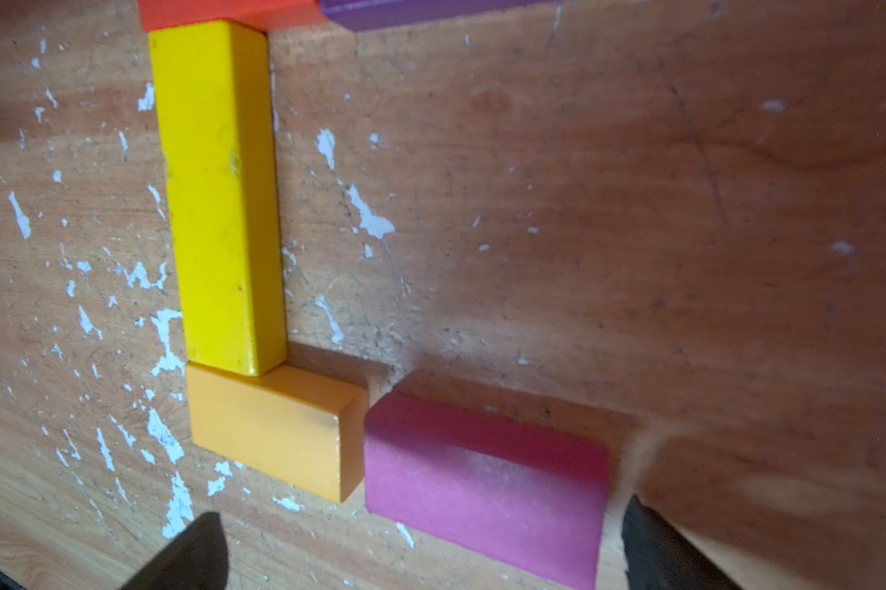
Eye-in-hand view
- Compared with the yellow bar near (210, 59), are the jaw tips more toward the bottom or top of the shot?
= bottom
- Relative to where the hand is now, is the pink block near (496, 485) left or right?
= right
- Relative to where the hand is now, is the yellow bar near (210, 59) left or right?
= left
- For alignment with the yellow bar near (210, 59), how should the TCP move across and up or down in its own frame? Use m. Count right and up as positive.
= [-0.057, 0.088]
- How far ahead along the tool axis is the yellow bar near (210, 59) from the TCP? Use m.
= 0.061
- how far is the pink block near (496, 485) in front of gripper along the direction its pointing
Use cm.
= 0.9
